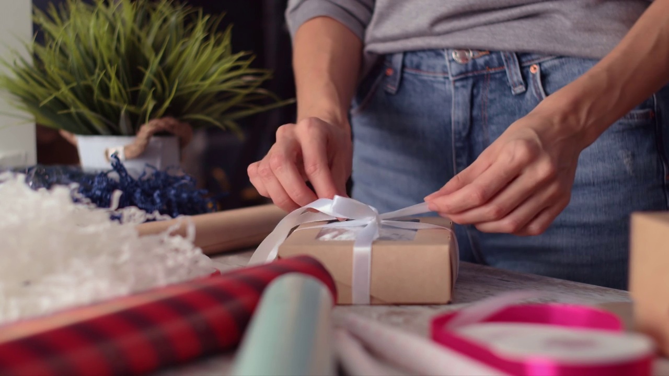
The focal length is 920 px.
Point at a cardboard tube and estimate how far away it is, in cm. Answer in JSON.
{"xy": [224, 228], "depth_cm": 88.2}
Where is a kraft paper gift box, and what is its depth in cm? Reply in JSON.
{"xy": [390, 261], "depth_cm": 70.3}
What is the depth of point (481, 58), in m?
0.981
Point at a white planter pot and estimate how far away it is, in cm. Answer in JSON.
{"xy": [135, 166], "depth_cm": 100.1}
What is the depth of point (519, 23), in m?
0.970
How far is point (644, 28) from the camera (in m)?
0.874
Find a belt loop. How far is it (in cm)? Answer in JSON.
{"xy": [514, 73], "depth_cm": 96.7}
